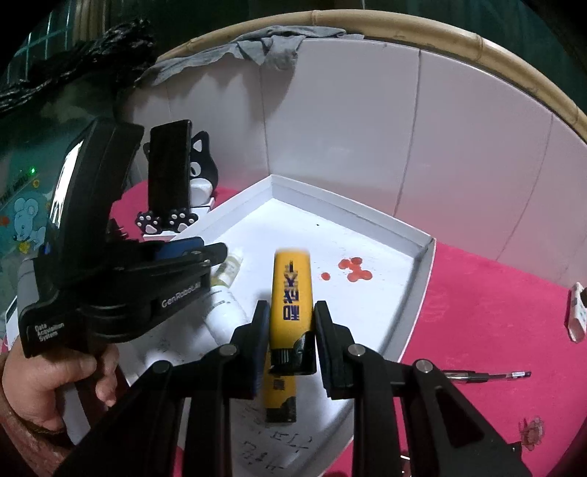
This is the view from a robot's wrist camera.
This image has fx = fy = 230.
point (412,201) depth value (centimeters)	27
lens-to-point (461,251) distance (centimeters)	26
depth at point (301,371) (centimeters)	10
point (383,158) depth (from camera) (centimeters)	25
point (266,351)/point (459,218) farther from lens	point (459,218)
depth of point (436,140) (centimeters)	20
